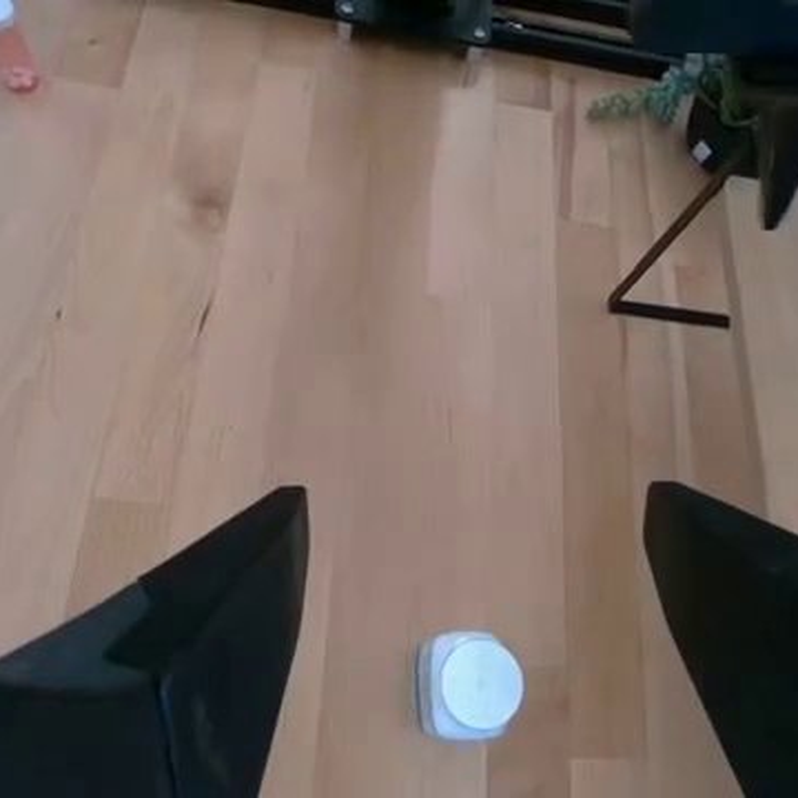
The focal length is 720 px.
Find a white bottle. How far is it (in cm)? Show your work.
Position in the image: (473, 681)
Opposite edges: (469, 632), (469, 741)
Size in the image = 741 - 632 = 109 px
True size ≈ 4.7 cm
Distance = focal length * true size / size in the image = 720 * 4.7 / 109 = 31.0 cm
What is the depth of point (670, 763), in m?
0.40
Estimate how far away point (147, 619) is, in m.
0.07
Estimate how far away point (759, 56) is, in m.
0.18
